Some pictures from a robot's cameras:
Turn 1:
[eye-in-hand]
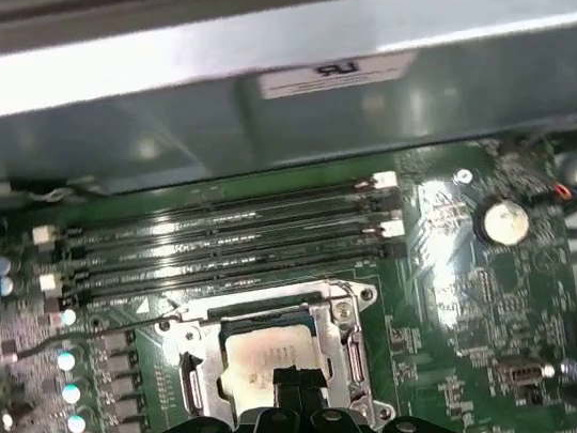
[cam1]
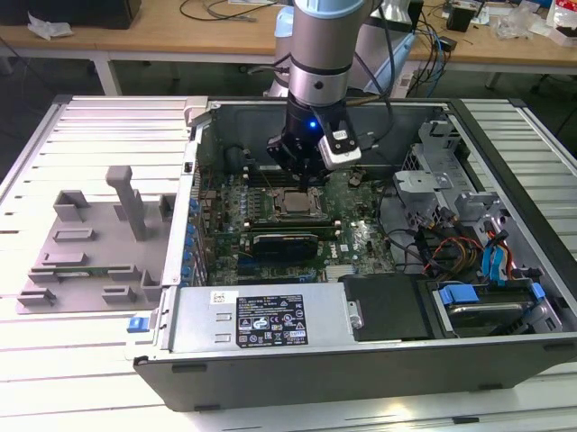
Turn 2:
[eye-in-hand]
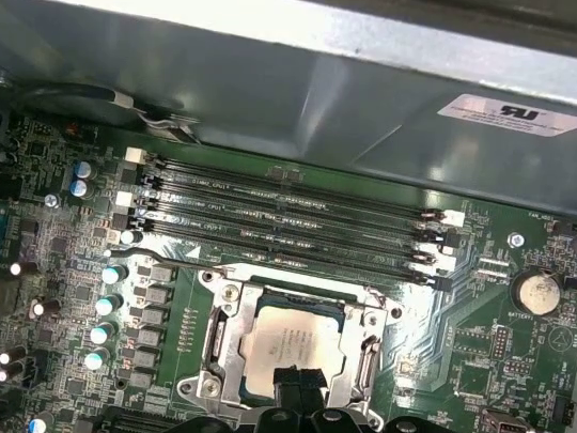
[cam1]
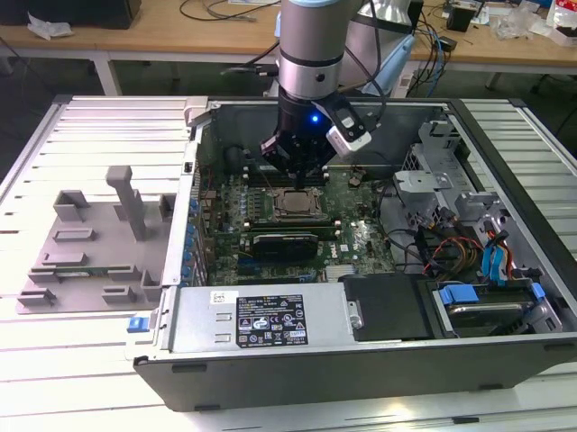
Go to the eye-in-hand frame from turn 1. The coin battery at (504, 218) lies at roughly 19 centimeters from the camera.
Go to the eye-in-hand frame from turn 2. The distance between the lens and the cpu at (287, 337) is 20 centimeters.
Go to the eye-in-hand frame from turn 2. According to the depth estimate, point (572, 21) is 6 centimeters from the camera.
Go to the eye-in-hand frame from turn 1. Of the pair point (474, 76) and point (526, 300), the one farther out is point (526, 300).
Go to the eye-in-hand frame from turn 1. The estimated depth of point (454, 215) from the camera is 20 centimeters.
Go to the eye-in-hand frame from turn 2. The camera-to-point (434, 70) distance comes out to 6 centimeters.
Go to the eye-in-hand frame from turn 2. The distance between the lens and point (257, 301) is 20 centimeters.
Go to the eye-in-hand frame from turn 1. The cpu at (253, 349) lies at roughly 19 centimeters from the camera.
